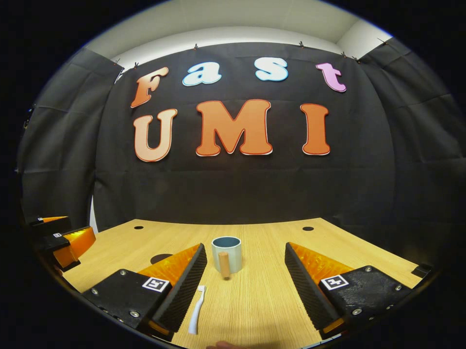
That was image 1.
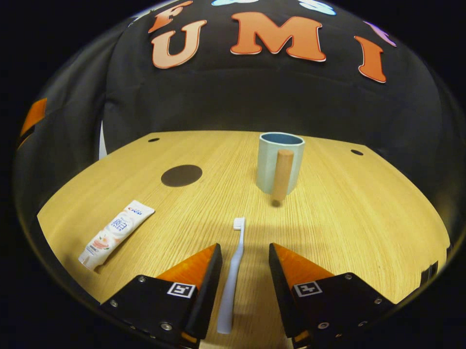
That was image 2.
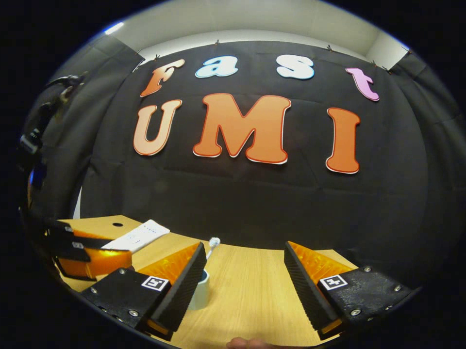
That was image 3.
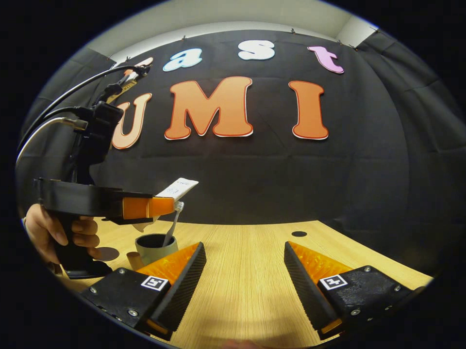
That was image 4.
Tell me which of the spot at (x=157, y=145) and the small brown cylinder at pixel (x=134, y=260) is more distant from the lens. spot at (x=157, y=145)
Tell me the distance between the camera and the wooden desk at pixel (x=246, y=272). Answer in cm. 24.3
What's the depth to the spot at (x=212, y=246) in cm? 37.1
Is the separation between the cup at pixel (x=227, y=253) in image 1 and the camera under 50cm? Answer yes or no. Yes.
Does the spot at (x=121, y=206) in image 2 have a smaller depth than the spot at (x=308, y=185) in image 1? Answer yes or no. Yes.
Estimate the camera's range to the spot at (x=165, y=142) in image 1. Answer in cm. 70.1
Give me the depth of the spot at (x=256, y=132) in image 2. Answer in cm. 60.2
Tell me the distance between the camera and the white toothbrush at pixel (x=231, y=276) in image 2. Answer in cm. 11.9
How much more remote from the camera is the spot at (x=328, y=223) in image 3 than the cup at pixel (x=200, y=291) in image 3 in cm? 27.2
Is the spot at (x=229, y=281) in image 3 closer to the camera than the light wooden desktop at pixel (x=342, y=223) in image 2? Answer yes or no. No.
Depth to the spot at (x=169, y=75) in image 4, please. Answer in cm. 54.4
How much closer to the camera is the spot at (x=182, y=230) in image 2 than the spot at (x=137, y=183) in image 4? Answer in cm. 41.0
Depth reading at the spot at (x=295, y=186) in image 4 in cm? 52.8
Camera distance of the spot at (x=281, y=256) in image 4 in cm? 29.4
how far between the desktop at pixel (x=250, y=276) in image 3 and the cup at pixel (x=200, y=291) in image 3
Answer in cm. 17.9
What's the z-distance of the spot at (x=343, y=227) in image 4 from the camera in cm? 50.3
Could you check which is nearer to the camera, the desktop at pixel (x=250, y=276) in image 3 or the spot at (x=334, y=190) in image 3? desktop at pixel (x=250, y=276) in image 3
